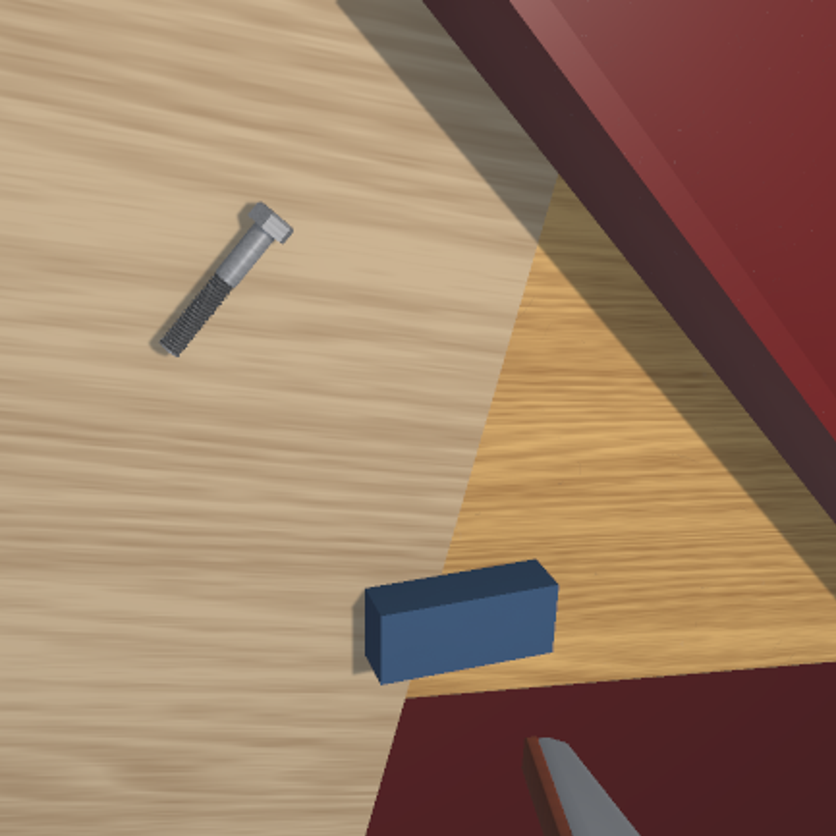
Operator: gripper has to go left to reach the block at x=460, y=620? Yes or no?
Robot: No
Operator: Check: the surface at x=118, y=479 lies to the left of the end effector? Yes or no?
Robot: Yes
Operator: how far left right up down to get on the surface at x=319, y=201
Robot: Right: 2.8 cm; up: 1.2 cm
